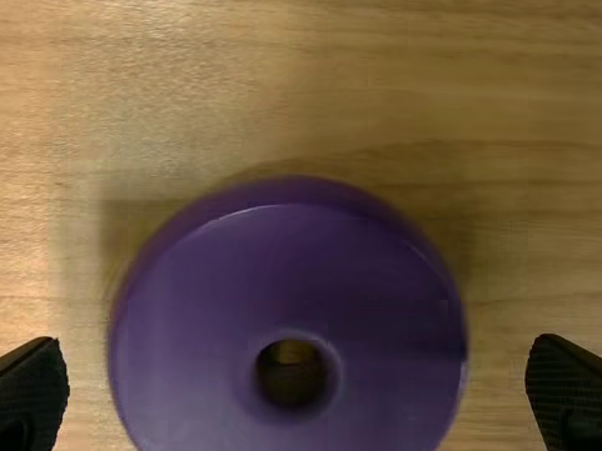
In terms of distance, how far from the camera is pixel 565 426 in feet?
0.241

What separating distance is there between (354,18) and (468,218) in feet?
0.166

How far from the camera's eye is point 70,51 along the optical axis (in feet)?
0.313

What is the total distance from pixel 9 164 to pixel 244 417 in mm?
72

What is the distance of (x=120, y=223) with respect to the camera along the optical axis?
4.18 inches

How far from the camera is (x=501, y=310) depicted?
0.389ft

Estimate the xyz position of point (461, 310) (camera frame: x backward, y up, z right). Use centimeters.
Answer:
(-9.9, -1.7, 3.2)

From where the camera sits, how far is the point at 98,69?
9.7 cm

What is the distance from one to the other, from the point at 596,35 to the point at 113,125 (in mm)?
104

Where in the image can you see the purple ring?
[188, 361]

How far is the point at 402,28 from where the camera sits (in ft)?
0.323

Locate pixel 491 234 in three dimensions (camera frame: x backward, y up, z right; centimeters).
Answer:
(-11.3, -0.2, 4.3)

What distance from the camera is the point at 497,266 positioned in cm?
11.5

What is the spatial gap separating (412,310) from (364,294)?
0.010 metres

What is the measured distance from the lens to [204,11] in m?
0.095
